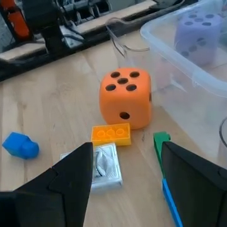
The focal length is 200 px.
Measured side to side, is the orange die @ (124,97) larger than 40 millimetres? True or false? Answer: True.
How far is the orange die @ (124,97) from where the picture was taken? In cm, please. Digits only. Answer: 30.7
